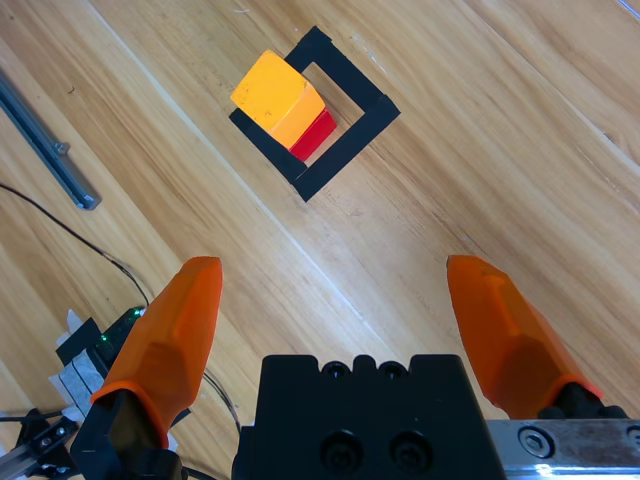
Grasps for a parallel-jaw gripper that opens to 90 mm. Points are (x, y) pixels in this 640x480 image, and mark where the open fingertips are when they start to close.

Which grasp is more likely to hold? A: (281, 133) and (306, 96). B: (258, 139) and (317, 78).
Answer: B

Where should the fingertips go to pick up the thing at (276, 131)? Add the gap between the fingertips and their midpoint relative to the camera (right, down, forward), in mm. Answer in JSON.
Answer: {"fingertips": [[230, 113], [342, 107]], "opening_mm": 82, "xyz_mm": [-24, -96, 272]}

